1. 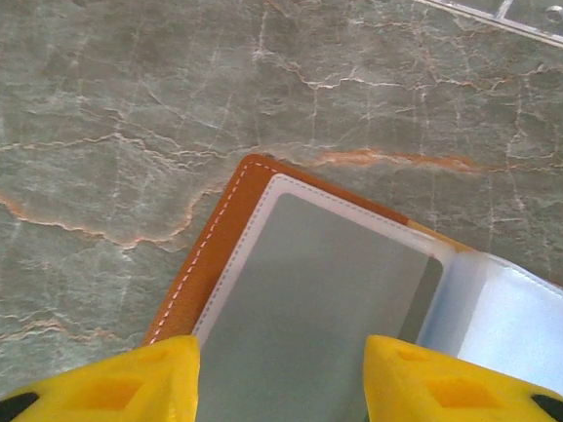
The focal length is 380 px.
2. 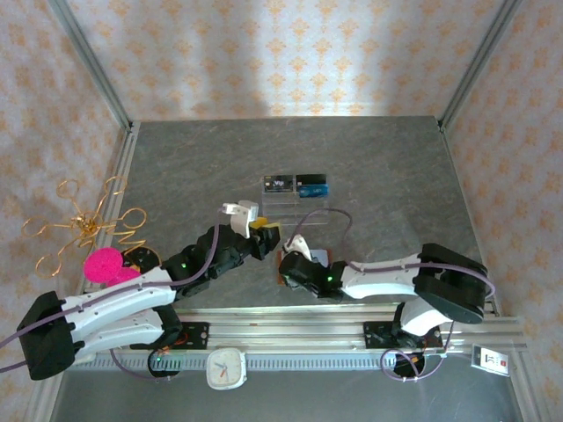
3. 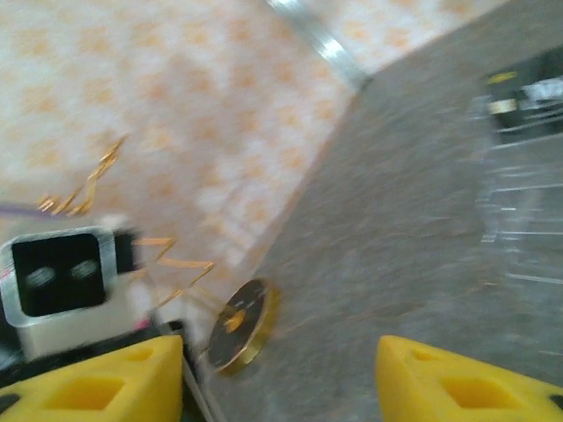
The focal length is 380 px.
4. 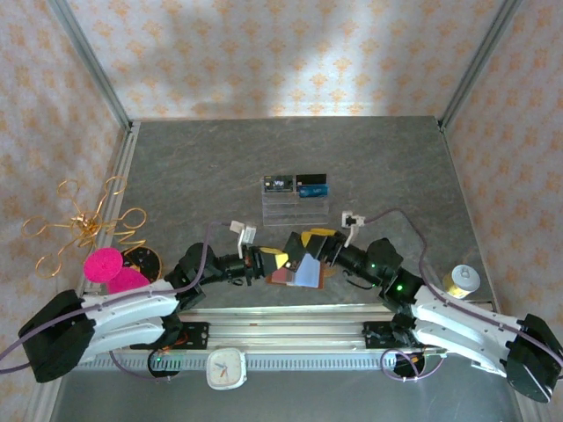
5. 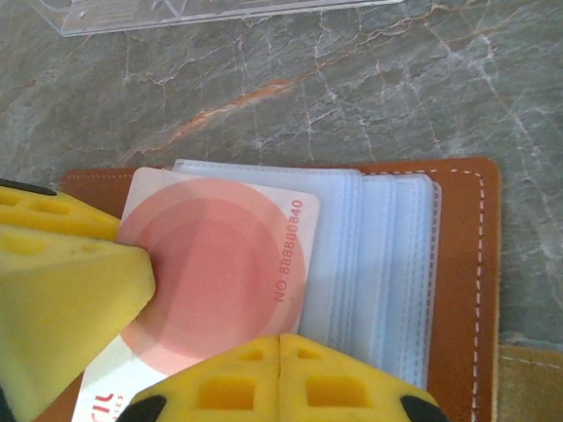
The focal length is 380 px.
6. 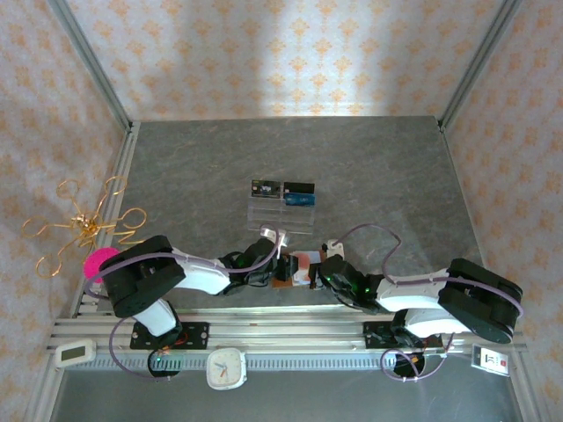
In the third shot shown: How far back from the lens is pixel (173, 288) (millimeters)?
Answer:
737
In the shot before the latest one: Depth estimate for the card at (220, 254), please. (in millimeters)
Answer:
106
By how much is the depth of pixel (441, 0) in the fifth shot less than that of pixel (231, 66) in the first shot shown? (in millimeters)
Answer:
36
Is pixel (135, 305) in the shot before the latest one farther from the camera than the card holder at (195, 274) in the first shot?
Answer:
No
